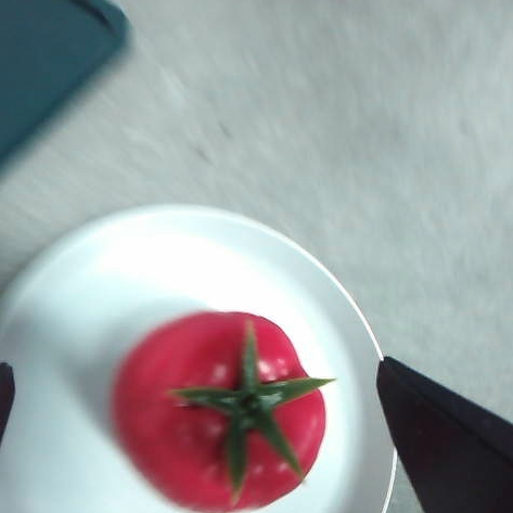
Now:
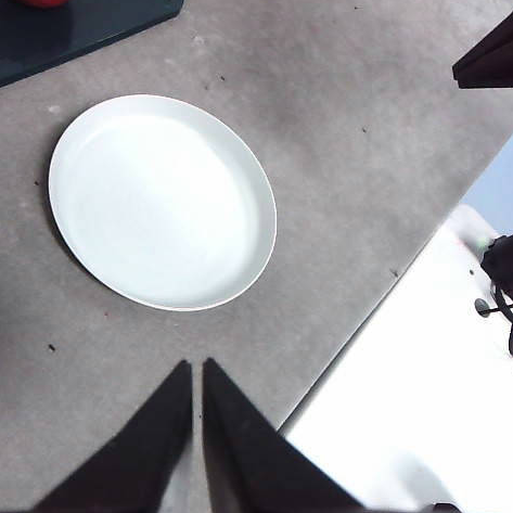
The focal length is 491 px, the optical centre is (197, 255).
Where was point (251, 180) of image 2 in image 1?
[316, 297]
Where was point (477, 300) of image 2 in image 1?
out of view
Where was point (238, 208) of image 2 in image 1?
[308, 353]
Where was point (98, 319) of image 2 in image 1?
out of view
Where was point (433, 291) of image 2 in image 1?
out of view
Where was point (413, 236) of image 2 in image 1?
out of view
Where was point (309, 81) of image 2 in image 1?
[356, 81]
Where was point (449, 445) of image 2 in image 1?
out of view
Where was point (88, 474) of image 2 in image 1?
on the gripper
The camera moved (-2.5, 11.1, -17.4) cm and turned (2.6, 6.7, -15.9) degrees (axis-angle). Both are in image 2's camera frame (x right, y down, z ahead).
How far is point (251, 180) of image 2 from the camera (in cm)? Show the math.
Match in image 1: (316, 297)
Lens distortion: small
Without the rotation = (316, 297) rotated by (-2.6, -6.7, 15.9) degrees = (239, 341)
Parallax in y = 341 − 180 = 161 px
Pixels from centre = 341 − 255 = 86 px
Depth = (focal length × move down − pixels from centre × move ahead) / parallax = (491 × 11.1 − 86 × (-17.4)) / 161 = (5450.1 − (-1496.4)) / 161 = 6946.5 / 161 = 43.1 cm
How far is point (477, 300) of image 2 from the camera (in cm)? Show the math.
Match in image 1: out of view, so can't triangulate
Estimated depth ≈ 50.5 cm
